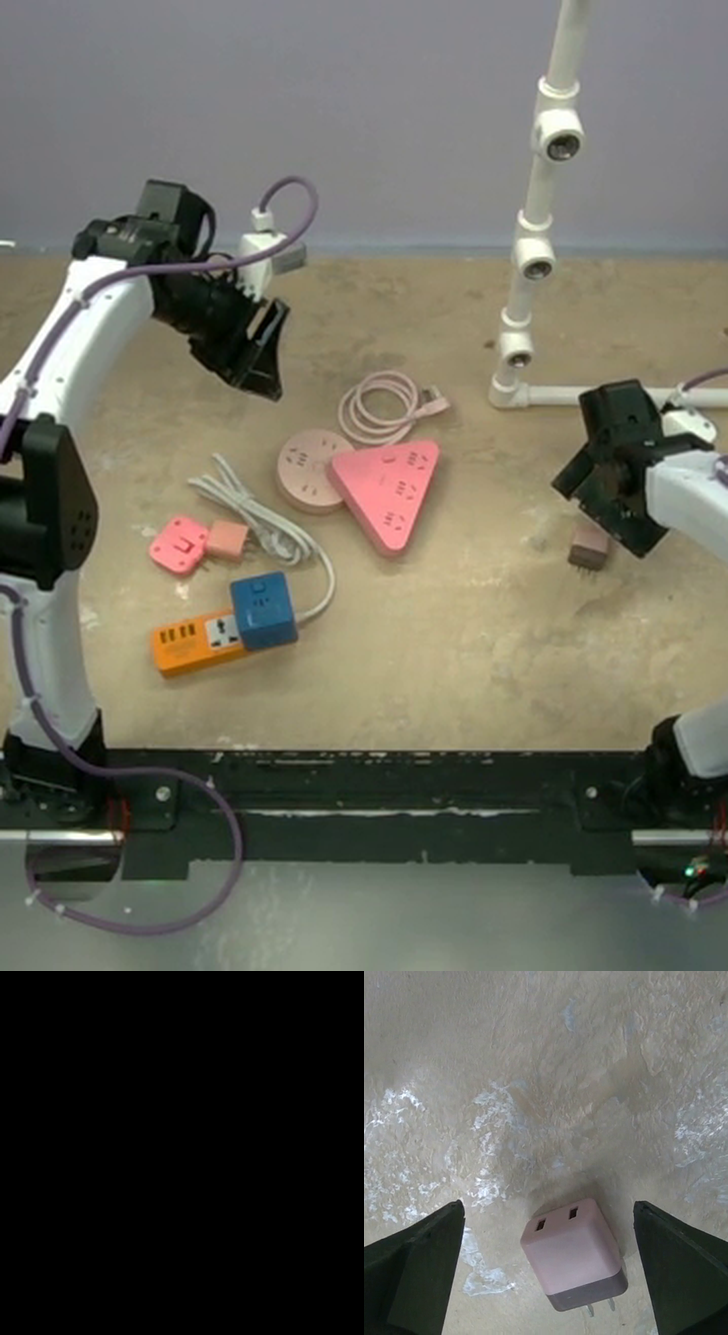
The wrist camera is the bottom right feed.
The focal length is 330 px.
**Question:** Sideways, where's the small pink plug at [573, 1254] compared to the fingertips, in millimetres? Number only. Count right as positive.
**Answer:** 11

